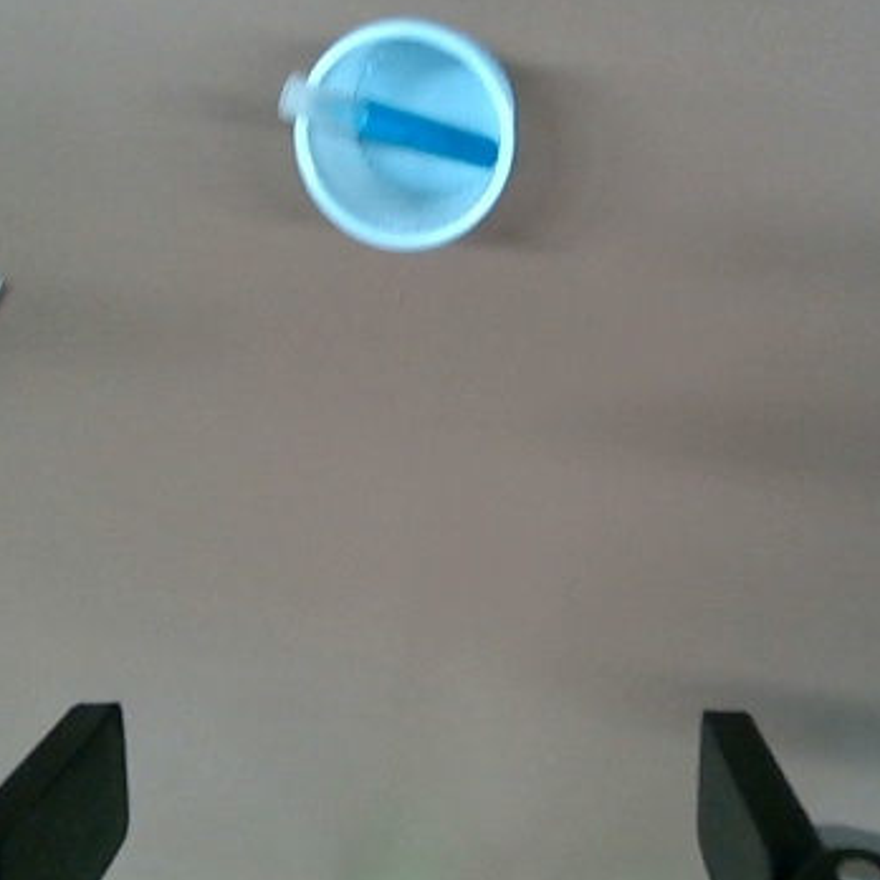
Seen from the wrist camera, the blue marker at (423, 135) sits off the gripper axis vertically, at 13.5 cm up.
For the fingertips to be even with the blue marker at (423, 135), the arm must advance 28.5 cm.
